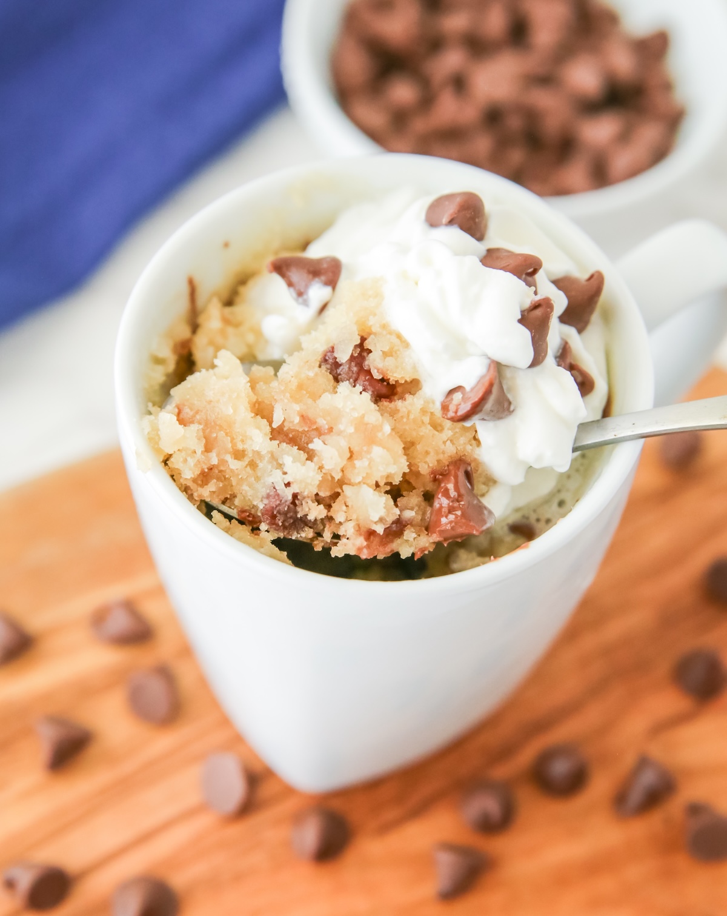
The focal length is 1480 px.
What distance separates the chocolate chip at pixel (x=458, y=505) from the chocolate chip mug cake at pixel (x=389, y=389)? Measure in m. Format: JSON Answer: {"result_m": 0.022}
What's the range from the camera to the chocolate chip at pixel (x=458, y=505)? Measure in m. Format: JSON Answer: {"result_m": 0.220}
The mug rim at pixel (x=323, y=581) — depth? Measure in m. Format: JSON Answer: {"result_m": 0.210}
From the camera, how far is the chocolate chip mug cake at pixel (x=389, y=389)? Measure in m. Format: JSON Answer: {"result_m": 0.227}
Estimate how far from the lens the whipped cream dollop at pixel (x=463, y=325) is. Measure in m. Format: JSON Answer: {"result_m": 0.225}
farther from camera: point (x=714, y=651) or point (x=423, y=619)? Format: JSON Answer: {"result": "point (x=714, y=651)"}
